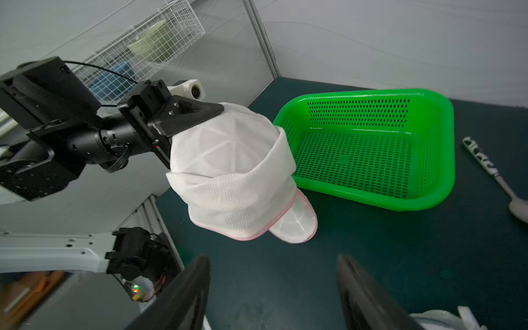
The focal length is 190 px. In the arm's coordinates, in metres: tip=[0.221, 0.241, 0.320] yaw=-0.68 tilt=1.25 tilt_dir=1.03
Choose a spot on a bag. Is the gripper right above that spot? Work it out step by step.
Bag: at (228, 176)
Where the gripper would land: (343, 323)
Error right in the picture ≈ -0.058 m
Error up in the picture ≈ 0.091 m
Picture right, in the arm's axes = (cos(yaw), sin(yaw)) = (cos(-0.68), sin(-0.68)) = (0.778, -0.629)
Picture up, in the arm's axes = (-sin(yaw), cos(yaw)) = (0.629, 0.778)
Move = error right × picture right + error up × picture up = -0.058 × (0.778, -0.629) + 0.091 × (0.629, 0.778) = (0.012, 0.107) m
Target = tip + move = (0.221, 0.241) + (0.012, 0.107) = (0.233, 0.348) m
Distance to move = √(0.012² + 0.107²) = 0.108 m
Lined up (within 0.02 m)? 0.108 ≥ 0.02, so no
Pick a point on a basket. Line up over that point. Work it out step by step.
Basket: at (445, 143)
Where the gripper would land: (343, 323)
Error right in the picture ≈ 0.233 m
Error up in the picture ≈ 0.210 m
Picture right, in the arm's axes = (cos(yaw), sin(yaw)) = (cos(-0.68), sin(-0.68)) = (0.778, -0.629)
Picture up, in the arm's axes = (-sin(yaw), cos(yaw)) = (0.629, 0.778)
Move = error right × picture right + error up × picture up = 0.233 × (0.778, -0.629) + 0.210 × (0.629, 0.778) = (0.313, 0.017) m
Target = tip + move = (0.221, 0.241) + (0.313, 0.017) = (0.534, 0.258) m
Distance to move = √(0.313² + 0.017²) = 0.313 m
Already lined up (within 0.02 m)? 0.313 ≥ 0.02, so no
